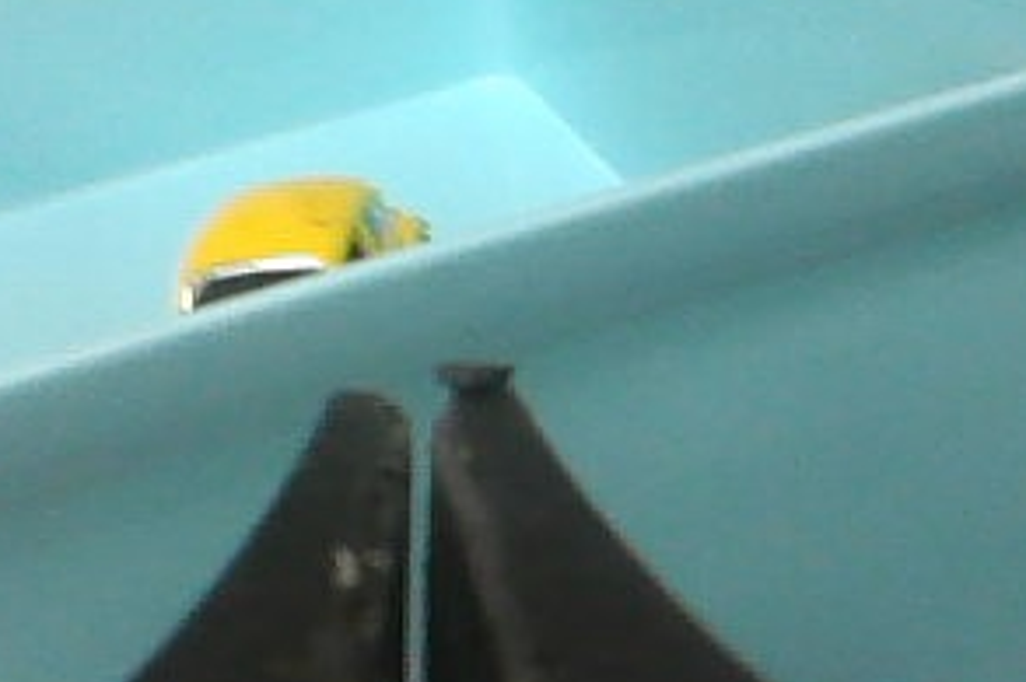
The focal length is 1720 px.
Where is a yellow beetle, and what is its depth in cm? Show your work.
Position in the image: (288, 229)
Opposite edges: (188, 259), (386, 200)
Size in the image = √((386 - 188)² + (259 - 200)²) = 207 px
Physical size ≈ 4.3 cm
Distance = focal length · physical size / size in the image = 1720 · 4.3 / 207 = 35.7 cm
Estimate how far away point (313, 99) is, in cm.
48.4
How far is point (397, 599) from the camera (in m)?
0.085
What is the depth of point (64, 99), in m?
0.466
